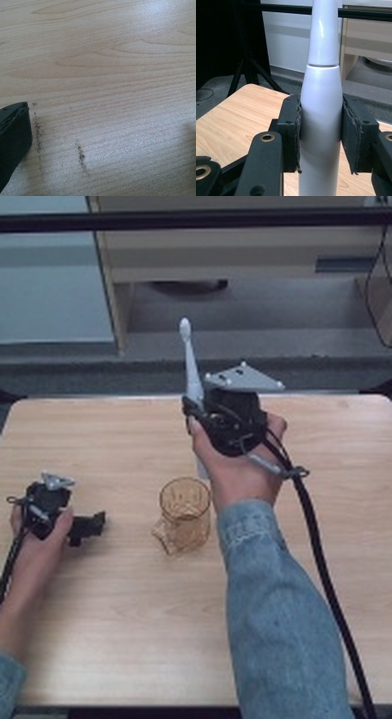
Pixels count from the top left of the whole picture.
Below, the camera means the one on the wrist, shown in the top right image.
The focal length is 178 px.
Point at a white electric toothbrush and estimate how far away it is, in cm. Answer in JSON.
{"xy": [320, 118], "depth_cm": 9.0}
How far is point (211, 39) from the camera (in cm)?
143.0
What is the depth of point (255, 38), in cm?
142.3
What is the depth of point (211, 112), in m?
0.497
